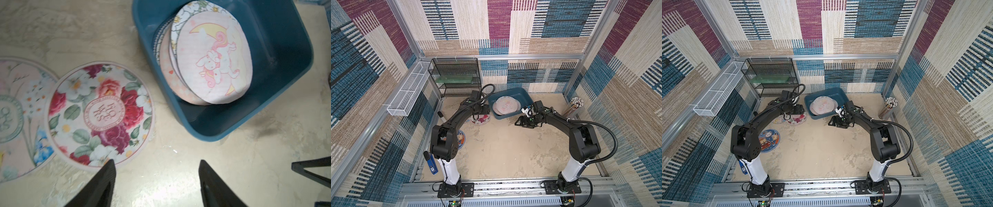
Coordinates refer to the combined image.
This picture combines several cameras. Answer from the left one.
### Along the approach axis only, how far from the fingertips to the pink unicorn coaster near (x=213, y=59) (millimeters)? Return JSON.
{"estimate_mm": 168}

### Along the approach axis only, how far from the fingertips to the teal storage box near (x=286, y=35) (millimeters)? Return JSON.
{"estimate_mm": 249}

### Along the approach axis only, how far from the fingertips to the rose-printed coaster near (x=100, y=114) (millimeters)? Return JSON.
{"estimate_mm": 105}

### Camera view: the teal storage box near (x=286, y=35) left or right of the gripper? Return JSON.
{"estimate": "right"}

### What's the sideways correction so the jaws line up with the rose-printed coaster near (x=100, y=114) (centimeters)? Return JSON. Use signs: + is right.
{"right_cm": -10.6}

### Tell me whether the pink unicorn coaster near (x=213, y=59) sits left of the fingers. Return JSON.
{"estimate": false}

